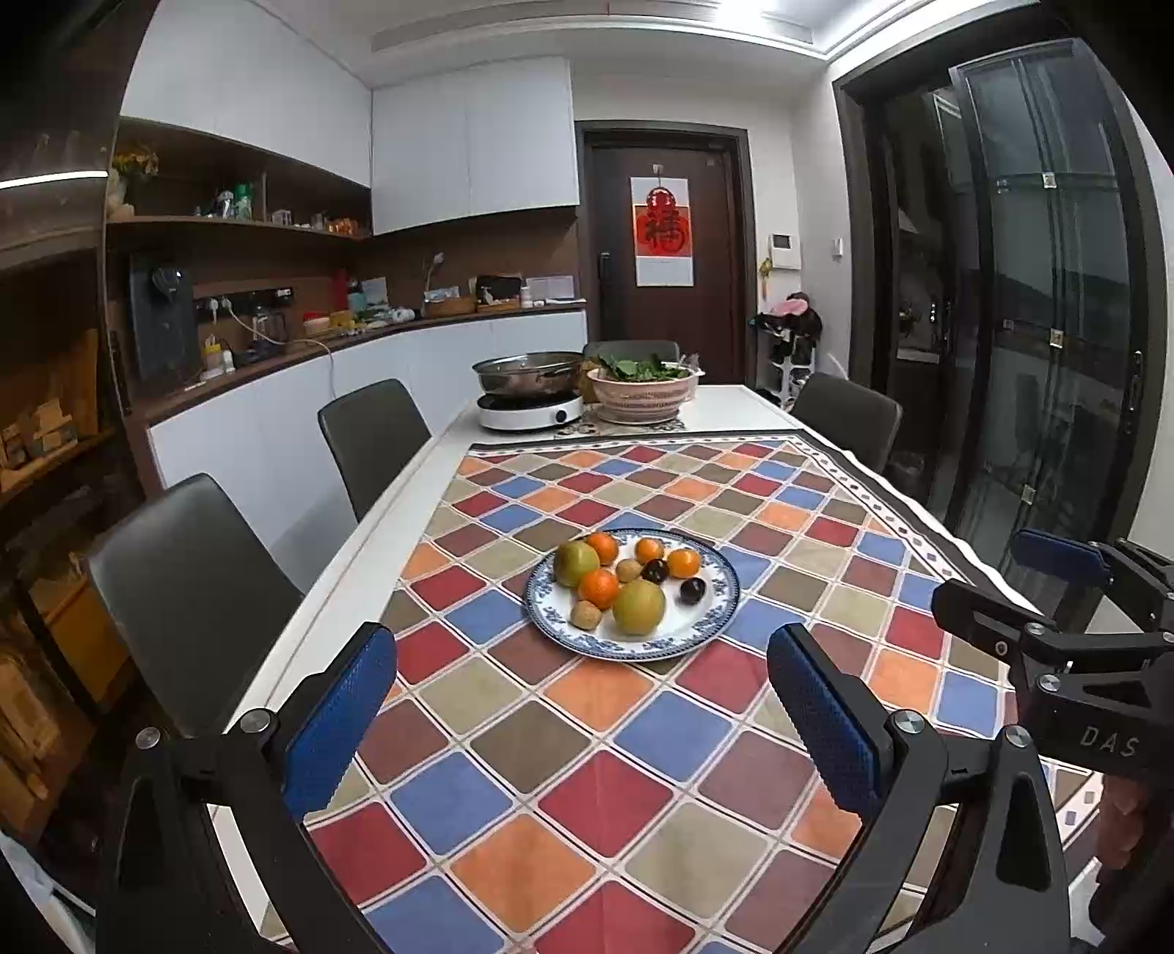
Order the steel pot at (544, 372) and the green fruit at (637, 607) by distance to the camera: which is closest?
the green fruit
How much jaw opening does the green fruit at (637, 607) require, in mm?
~44 mm
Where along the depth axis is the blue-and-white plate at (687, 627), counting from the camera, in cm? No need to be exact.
~39 cm
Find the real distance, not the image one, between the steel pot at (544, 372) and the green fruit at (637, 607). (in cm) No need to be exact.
~63 cm
